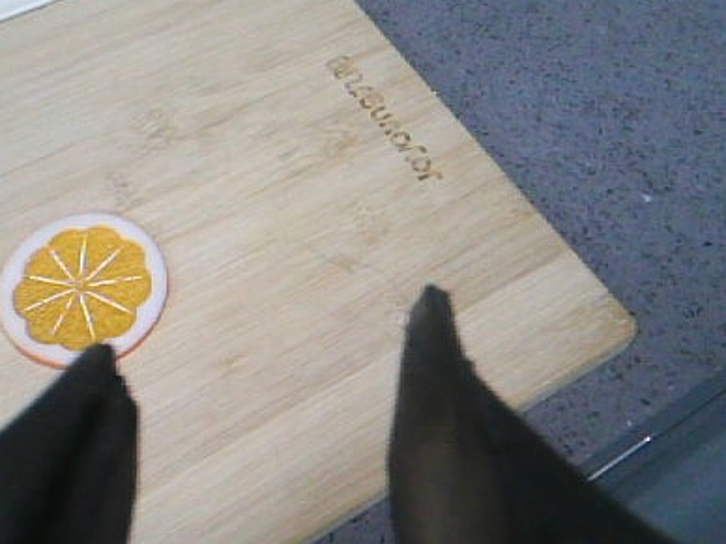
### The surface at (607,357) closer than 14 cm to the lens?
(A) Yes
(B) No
(B) No

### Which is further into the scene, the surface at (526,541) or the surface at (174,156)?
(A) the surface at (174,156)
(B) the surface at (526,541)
(A) the surface at (174,156)

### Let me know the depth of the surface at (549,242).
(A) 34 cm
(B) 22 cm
(A) 34 cm

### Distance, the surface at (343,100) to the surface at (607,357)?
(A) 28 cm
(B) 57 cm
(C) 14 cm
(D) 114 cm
(C) 14 cm

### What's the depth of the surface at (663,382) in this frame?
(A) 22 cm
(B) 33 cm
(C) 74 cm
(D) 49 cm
(B) 33 cm

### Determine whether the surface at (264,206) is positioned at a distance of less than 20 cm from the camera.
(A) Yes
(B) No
(B) No

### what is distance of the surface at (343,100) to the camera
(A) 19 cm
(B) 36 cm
(B) 36 cm

